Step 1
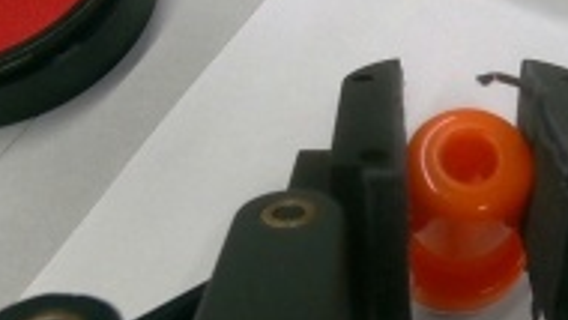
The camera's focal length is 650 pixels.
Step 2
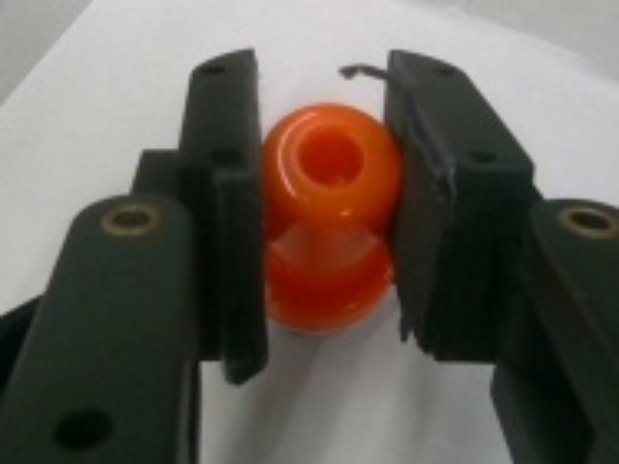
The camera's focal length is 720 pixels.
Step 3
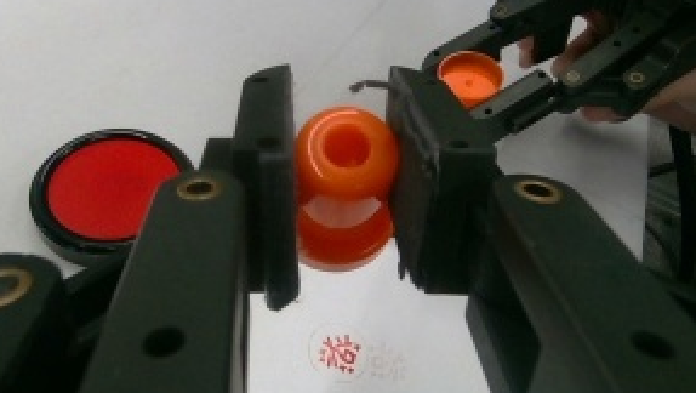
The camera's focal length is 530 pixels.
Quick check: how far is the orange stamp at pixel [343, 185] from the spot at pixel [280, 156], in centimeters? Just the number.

2.1

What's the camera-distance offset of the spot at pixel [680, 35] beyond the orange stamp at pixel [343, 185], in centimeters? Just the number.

11.2

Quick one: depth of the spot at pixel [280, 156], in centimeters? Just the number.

7.6

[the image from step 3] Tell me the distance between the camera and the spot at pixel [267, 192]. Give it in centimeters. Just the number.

7.7

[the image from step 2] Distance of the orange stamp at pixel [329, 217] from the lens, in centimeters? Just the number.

9.3

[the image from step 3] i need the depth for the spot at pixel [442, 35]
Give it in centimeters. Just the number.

37.5

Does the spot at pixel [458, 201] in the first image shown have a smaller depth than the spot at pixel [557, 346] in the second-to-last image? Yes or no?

no

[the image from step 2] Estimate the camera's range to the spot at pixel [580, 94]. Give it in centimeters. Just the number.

13.4

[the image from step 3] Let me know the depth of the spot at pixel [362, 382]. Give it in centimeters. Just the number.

20.5

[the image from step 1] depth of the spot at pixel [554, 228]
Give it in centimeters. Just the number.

7.9

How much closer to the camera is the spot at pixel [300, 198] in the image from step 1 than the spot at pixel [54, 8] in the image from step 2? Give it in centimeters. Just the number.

6.2

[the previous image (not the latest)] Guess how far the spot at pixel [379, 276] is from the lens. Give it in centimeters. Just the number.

10.3

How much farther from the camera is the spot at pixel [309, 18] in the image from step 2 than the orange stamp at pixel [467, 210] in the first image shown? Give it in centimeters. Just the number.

5.0

